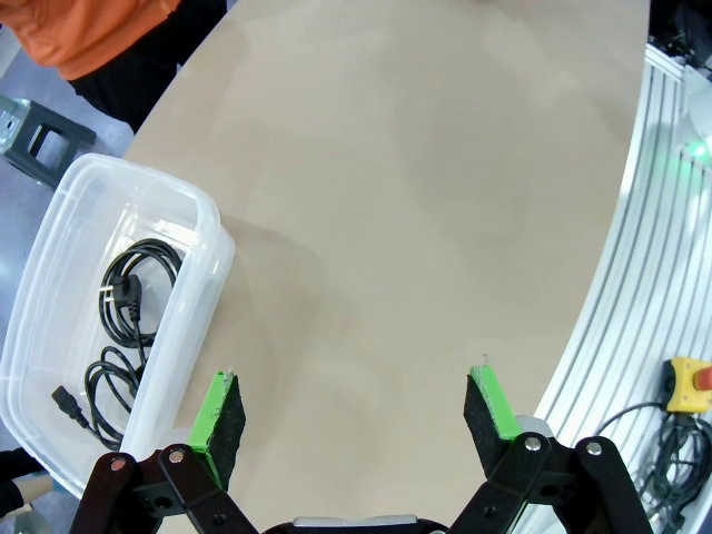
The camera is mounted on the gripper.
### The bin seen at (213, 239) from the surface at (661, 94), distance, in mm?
820 mm

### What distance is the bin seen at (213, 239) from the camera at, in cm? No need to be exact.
34 cm

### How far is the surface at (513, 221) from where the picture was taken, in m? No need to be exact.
0.41 m

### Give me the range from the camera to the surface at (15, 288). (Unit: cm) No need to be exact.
149 cm

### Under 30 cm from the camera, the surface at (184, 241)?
No

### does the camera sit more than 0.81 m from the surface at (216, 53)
No

